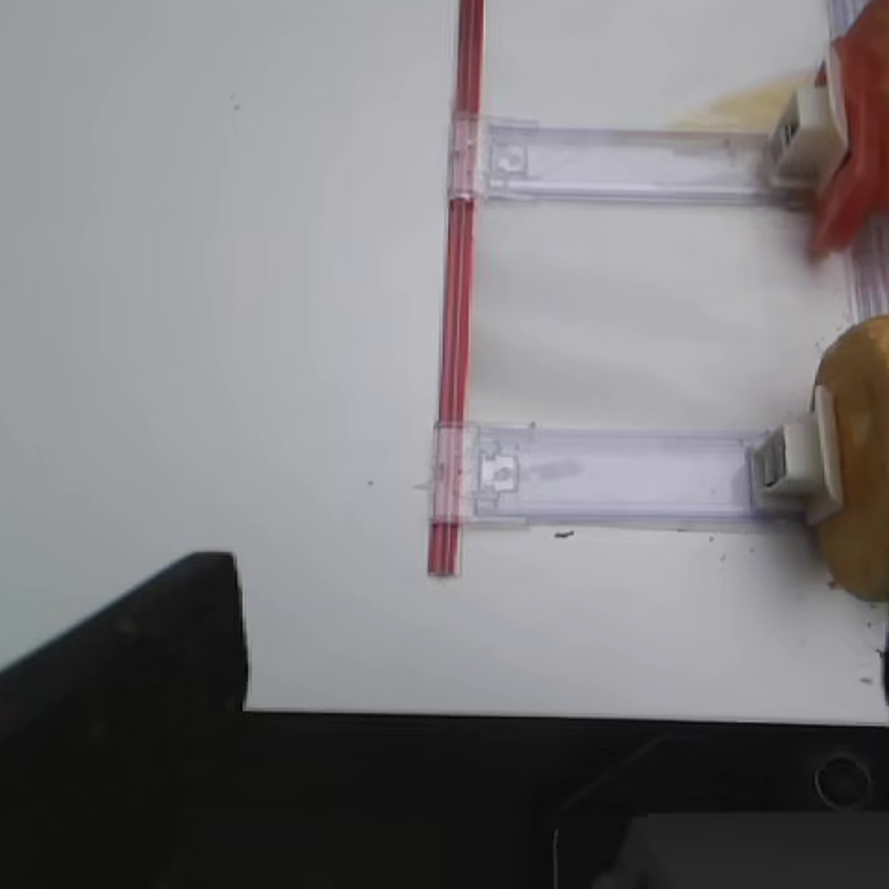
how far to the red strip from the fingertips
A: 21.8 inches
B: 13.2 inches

B

